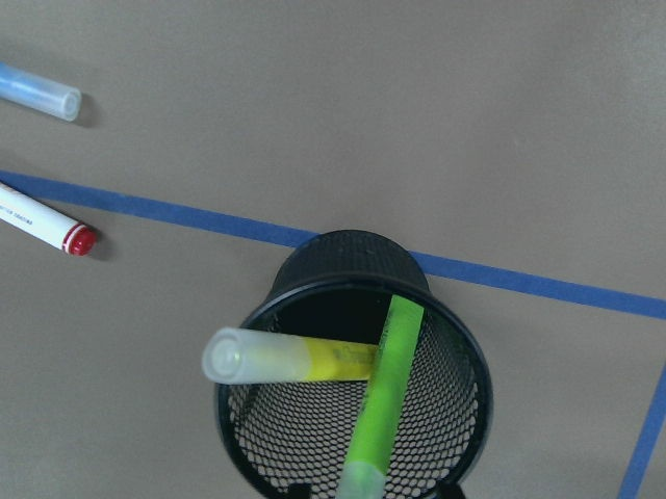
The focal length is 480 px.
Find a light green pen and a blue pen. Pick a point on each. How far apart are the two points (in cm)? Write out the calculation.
Light green pen: at (370, 446), depth ~ 16.7 cm
Blue pen: at (52, 98), depth ~ 21.9 cm
Difference in the image plane ~ 19.7 cm
Depth difference = 21.9 - 16.7 = 5.2 cm
Total distance = sqrt(difference in the image plane**2 + depth difference**2) = sqrt(19.7**2 + 5.2**2) = 20.4 cm
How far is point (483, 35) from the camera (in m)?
0.217
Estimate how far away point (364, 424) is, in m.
0.174
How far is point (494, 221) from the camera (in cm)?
23.4
